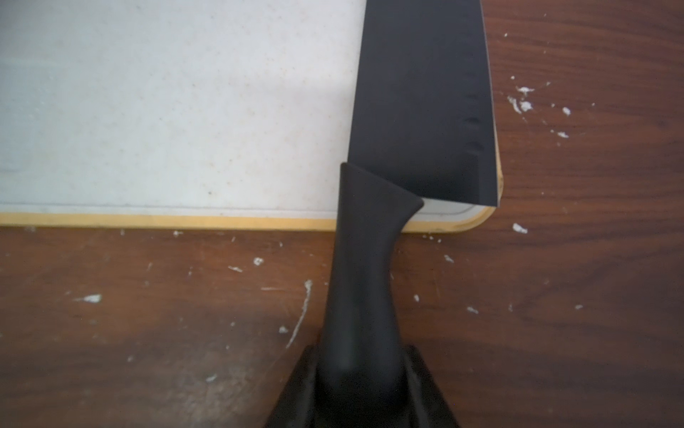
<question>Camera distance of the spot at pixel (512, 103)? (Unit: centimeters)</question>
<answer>14.0 cm</answer>
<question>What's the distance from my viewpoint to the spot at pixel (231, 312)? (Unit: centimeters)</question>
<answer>10.3 cm</answer>
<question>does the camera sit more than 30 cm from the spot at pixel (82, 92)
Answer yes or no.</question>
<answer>No</answer>
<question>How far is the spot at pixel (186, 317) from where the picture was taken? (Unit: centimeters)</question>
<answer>10.2 cm</answer>
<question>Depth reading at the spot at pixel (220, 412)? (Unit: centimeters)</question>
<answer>9.5 cm</answer>
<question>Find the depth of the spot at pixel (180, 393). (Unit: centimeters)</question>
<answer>9.5 cm</answer>
